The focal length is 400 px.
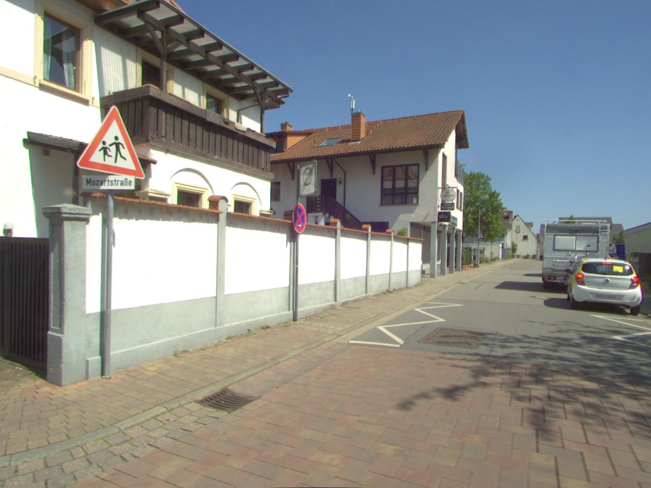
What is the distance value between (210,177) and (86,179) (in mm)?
2706

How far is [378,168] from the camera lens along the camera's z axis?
23.5 meters

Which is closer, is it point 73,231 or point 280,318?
point 73,231

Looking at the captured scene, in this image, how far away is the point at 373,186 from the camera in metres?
23.6

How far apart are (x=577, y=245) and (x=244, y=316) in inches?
576

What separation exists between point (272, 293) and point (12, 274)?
415 centimetres

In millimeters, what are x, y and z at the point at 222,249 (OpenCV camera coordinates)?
(-1664, 85, 6411)

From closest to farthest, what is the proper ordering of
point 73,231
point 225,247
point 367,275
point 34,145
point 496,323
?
point 73,231 → point 225,247 → point 34,145 → point 496,323 → point 367,275

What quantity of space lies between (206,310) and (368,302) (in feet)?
21.1

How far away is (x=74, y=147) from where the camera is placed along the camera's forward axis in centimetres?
703

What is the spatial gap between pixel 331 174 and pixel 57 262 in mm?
21317

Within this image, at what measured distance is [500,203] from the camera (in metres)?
50.7

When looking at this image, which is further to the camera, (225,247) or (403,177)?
(403,177)

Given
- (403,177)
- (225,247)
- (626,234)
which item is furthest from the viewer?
(626,234)

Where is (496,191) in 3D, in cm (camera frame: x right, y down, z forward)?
(2148, -631, 5074)

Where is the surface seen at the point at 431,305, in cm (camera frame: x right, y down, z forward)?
(320, 178, 1214)

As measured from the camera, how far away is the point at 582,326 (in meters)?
9.14

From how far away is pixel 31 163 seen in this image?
7674mm

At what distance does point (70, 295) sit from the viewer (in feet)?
13.9

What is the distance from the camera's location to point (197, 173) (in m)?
9.63

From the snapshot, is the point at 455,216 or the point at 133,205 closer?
the point at 133,205

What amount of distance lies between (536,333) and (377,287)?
5.92 m

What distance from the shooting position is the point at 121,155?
4.61 m
